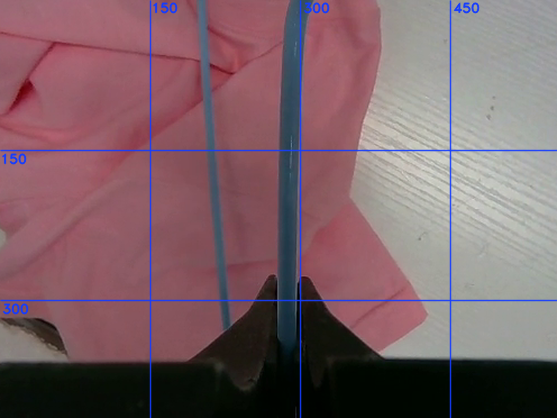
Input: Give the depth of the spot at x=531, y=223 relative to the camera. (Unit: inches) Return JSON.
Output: {"estimate_in": 9.4}
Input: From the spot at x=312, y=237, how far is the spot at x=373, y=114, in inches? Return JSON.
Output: {"estimate_in": 3.0}
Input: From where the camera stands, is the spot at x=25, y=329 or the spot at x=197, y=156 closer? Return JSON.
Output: {"estimate": "spot at x=197, y=156"}
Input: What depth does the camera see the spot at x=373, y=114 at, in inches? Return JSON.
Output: {"estimate_in": 9.6}
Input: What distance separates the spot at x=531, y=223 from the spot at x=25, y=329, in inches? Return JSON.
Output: {"estimate_in": 12.6}
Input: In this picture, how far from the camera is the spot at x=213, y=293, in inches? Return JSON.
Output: {"estimate_in": 9.9}
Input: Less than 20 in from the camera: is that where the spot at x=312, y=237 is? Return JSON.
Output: {"estimate": true}
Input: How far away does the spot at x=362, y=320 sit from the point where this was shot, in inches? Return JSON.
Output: {"estimate_in": 9.9}
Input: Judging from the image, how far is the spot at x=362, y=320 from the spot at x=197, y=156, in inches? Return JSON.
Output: {"estimate_in": 5.2}
